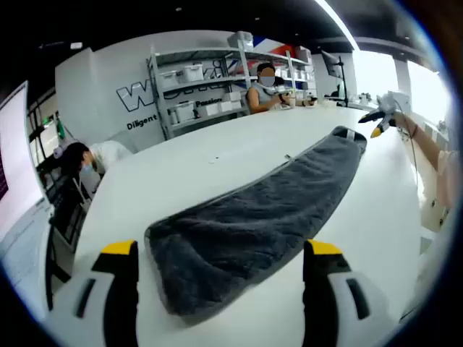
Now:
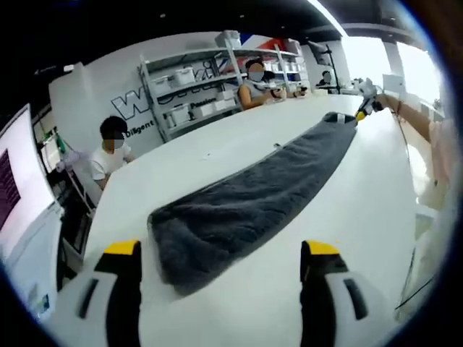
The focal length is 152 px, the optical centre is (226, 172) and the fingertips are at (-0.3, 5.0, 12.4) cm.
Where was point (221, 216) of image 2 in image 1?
[236, 237]
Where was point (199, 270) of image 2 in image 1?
[209, 300]
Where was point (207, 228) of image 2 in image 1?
[217, 250]
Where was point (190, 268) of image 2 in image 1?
[198, 297]
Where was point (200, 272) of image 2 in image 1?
[209, 302]
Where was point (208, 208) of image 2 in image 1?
[219, 226]
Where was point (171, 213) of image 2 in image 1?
[173, 228]
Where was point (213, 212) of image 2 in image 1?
[225, 231]
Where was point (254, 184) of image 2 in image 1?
[268, 200]
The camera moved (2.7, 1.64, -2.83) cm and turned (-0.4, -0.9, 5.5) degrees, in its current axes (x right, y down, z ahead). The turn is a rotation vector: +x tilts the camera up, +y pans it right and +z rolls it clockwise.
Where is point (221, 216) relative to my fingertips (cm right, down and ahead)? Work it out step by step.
Same point in image 1: (236, 237)
Lens distortion: small
Without the rotation = (236, 237) rotated by (0.4, 0.9, -5.5) degrees = (244, 234)
Parallax in x = 244 - 221 = 23 px
Pixels from centre = 244 - 226 = 18 px
Depth = (focal length * move right - pixels from centre * move ahead) / parallax = (152 * 2.7 - 18 * (-2.83)) / 23 = (410.4 - (-50.94)) / 23 = 461.34 / 23 = 20.1 cm
Right of the camera = (x - centre x) * depth / focal length = (221 - 226) * 20.1 / 152 = -0.7 cm
Down from the camera = (y - centre y) * depth / focal length = (216 - 172) * 20.1 / 152 = 5.8 cm
Offset = (right, down, depth) - fingertips = (-0.7, 5.8, 20.1) - (-0.3, 5.0, 12.4) = (-0.4, 0.8, 7.7) cm
Between the fingers? no
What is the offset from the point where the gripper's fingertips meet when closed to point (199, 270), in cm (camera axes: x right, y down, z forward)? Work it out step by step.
Same point in image 1: (209, 300)
Lens distortion: too large to triangulate
Depth by eye: about 14.2 cm
Right of the camera: about -3.0 cm
Down from the camera: about 10.9 cm
Offset = (right, down, depth) - fingertips = (-3.0, 10.9, 14.2) - (-0.3, 5.0, 12.4) = (-2.7, 5.9, 1.8) cm
Between the fingers? no
